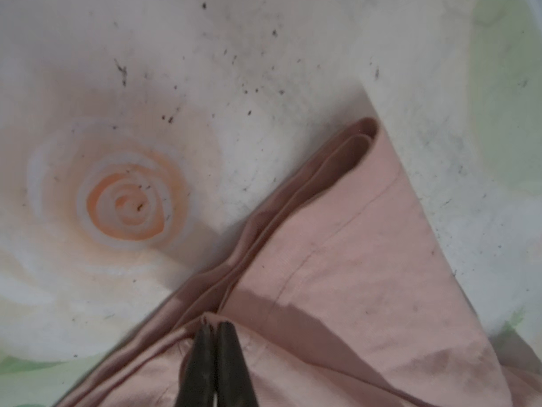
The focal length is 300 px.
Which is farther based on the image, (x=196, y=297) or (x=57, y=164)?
(x=196, y=297)

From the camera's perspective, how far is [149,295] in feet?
0.36

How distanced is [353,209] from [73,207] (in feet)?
0.33

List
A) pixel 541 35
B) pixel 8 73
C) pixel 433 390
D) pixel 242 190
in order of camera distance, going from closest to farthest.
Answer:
pixel 8 73 → pixel 242 190 → pixel 541 35 → pixel 433 390

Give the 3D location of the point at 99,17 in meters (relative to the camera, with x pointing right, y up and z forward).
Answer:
(-0.045, 0.046, 0.068)

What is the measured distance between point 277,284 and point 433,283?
8.5 centimetres

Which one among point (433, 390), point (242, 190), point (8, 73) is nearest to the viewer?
point (8, 73)

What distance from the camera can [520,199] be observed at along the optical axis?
0.20m

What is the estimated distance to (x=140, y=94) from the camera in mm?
80

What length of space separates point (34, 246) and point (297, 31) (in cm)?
10.5

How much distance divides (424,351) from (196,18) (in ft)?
0.62

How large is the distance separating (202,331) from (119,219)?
0.04m

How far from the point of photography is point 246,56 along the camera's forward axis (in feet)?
0.30

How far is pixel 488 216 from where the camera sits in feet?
0.61

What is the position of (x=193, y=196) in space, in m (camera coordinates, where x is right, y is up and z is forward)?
(-0.027, 0.002, 0.101)

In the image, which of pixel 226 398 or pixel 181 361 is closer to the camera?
pixel 226 398

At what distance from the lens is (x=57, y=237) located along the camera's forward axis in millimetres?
85

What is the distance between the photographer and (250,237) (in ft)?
0.39

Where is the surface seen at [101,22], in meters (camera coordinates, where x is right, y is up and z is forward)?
(-0.045, 0.045, 0.069)

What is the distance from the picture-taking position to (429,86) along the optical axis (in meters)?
0.13

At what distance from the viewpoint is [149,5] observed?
2.86 inches

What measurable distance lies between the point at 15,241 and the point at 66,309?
29mm

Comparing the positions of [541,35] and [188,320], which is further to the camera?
[541,35]
